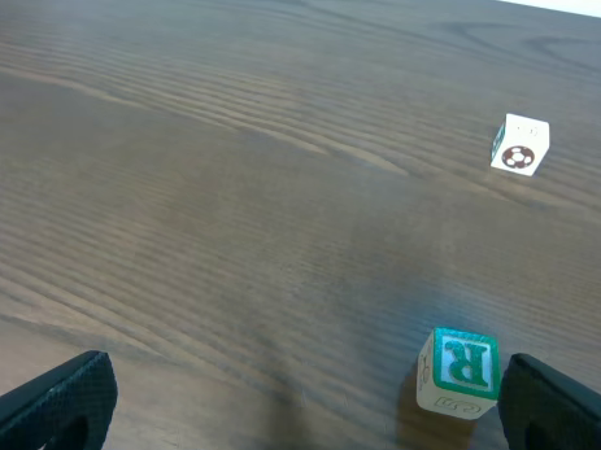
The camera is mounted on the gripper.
how far past the spot at pixel <264, 260> is the spot at pixel <474, 184>, depth-wise
[1] 4 centimeters [2] 8 centimeters
1

Is the spot at pixel <0, 266> nearer to the point the photo was taken from than the spot at pixel <462, 170>?
[1] Yes [2] No
1

Depth reading at the spot at pixel <258, 379>?
[1] 42 centimeters [2] 5 centimeters [3] 21 centimeters [4] 11 centimeters
3

Depth to the spot at pixel <434, 418>, please.
[1] 20 centimeters [2] 12 centimeters
1

distance from camera to the spot at pixel <20, 403>?
[1] 7 centimeters [2] 22 centimeters [3] 15 centimeters [4] 10 centimeters
1

What's the 3D distance the spot at pixel <258, 379> to the spot at pixel <474, 184>?
[1] 20 centimeters [2] 11 centimeters
1

